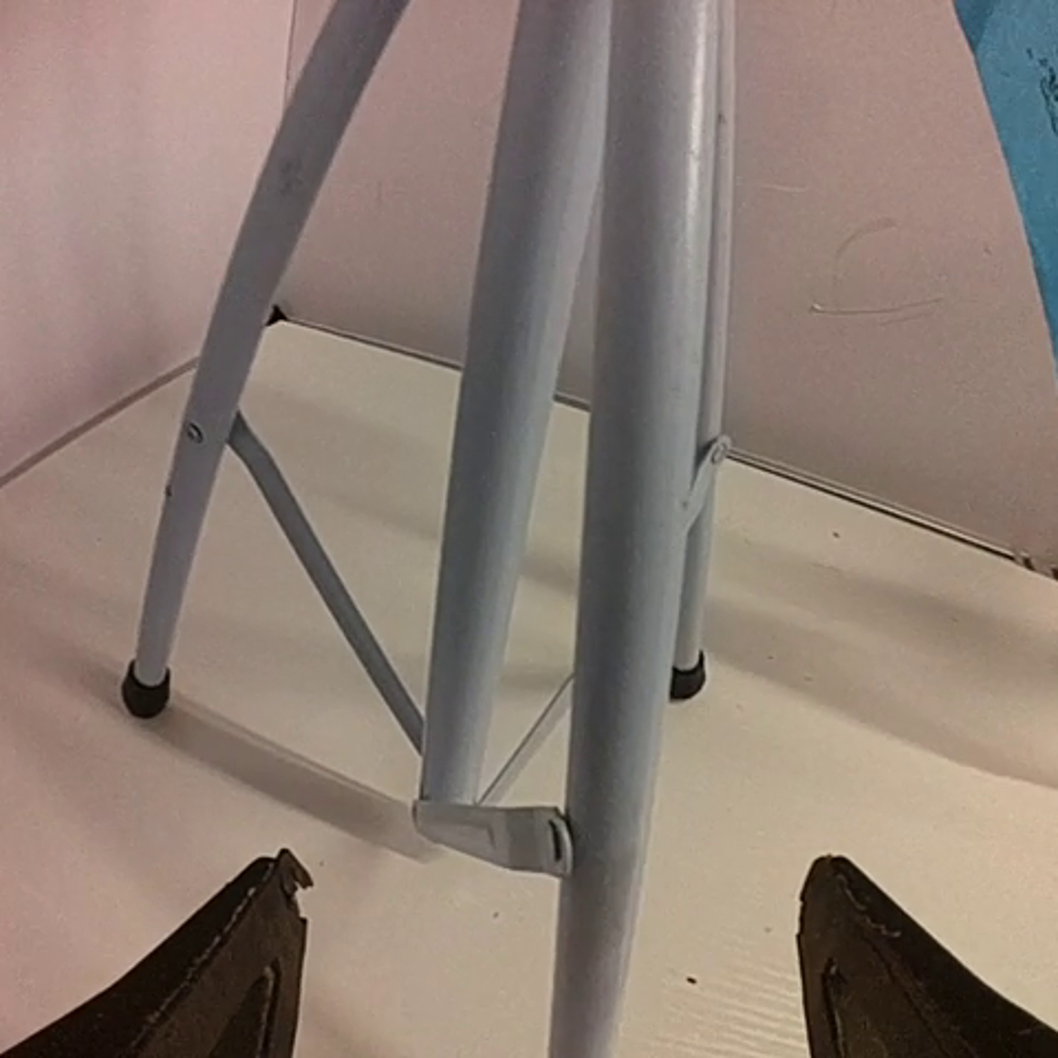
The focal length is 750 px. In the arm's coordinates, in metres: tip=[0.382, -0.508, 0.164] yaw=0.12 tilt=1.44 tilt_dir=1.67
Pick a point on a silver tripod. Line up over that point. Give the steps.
Silver tripod: pixel (638, 120)
Where the gripper would land: below the picture
Offset right in the picture ≈ -0.006 m
Offset up in the picture ≈ 0.043 m
Picture right, in the arm's axes = (cos(yaw), sin(yaw)) = (cos(0.12), sin(0.12)) = (0.993, 0.120)
Picture up, in the arm's axes = (-sin(yaw), cos(yaw)) = (-0.120, 0.993)
Move = offset right × picture right + offset up × picture up = -0.006 × (0.993, 0.120) + 0.043 × (-0.120, 0.993) = (-0.011, 0.042) m
New position = tip + move = (0.382, -0.508) + (-0.011, 0.042) = (0.371, -0.466) m
Length of the move = √((-0.011)² + 0.042²) = 0.043 m
Lined up before the move (within 0.02 m)? 0.043 ≥ 0.02, so no
